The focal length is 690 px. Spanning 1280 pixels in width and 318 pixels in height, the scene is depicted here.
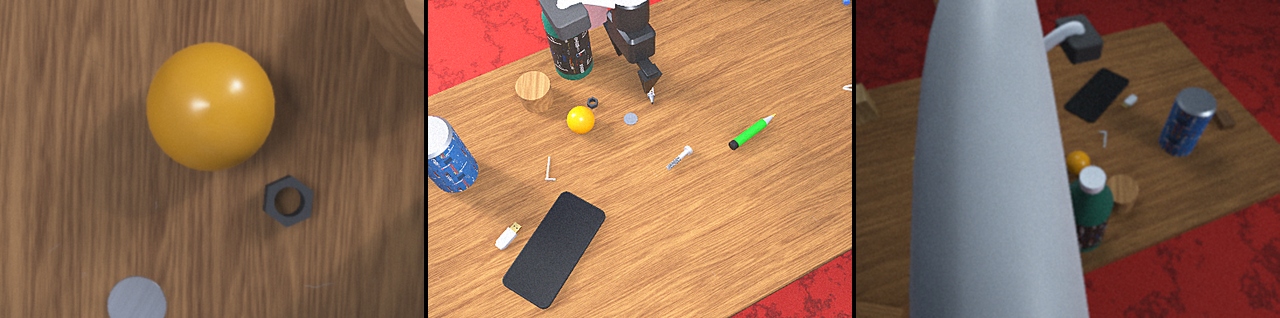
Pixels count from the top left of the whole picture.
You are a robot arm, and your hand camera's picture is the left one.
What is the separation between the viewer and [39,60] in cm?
25.0

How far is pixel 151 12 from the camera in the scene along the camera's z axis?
25.2 centimetres

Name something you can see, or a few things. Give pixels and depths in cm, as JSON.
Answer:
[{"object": "nut", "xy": [300, 210], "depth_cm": 25.0}, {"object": "coin", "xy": [137, 305], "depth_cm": 25.4}, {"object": "ball", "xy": [210, 107], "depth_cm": 21.1}]

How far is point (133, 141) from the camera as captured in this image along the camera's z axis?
0.830 feet

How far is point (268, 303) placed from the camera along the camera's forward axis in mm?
258

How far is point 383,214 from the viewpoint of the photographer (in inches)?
10.20

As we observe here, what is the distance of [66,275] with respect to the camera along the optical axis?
0.832 ft

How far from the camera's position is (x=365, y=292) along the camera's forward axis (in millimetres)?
260

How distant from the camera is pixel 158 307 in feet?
0.83
